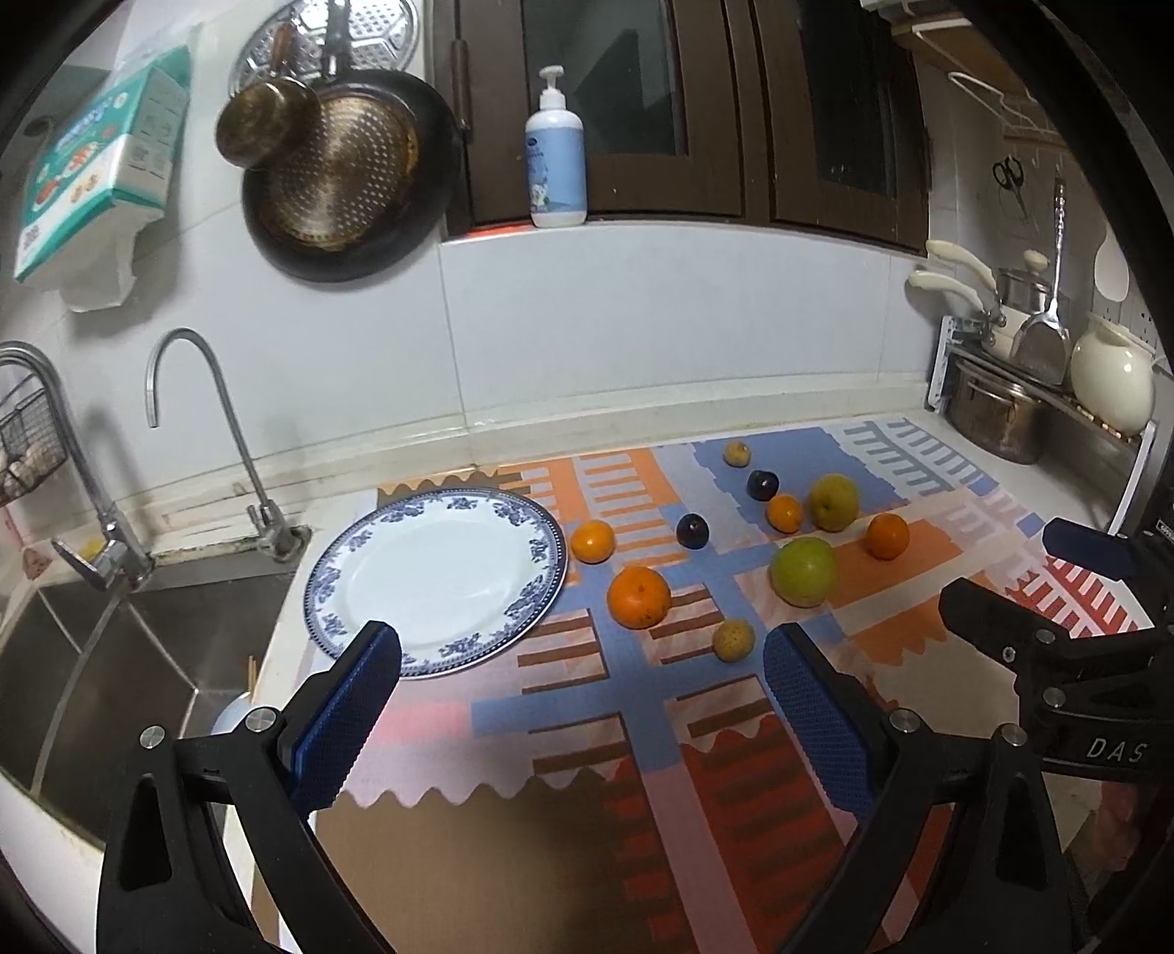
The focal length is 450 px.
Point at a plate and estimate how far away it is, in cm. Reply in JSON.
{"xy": [458, 568], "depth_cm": 34.8}
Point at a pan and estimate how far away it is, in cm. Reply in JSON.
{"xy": [336, 210], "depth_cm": 29.6}
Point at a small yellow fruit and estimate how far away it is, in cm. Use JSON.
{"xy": [735, 634], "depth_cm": 25.4}
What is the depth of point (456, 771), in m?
0.208
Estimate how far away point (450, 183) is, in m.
0.331
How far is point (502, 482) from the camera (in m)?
0.455
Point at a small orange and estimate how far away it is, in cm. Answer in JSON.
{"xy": [637, 594], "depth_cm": 27.8}
